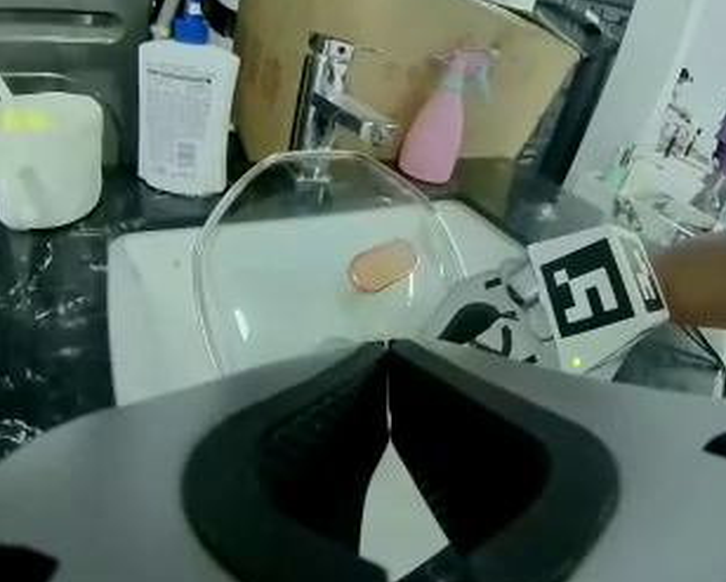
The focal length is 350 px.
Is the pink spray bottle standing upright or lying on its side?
The pink spray bottle is standing upright.
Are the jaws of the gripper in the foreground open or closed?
The gripper in the foreground is closed, with the tips of its jaws meeting.
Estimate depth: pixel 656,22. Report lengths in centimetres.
89.1
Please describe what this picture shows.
The picture shows a dark, marble-patterned counter with a clear rounded object over a white surface, a faucet, two bottles, a white container and a cardboard box behind them, with gripper jaws in the foreground and another marker-bearing device at the right.
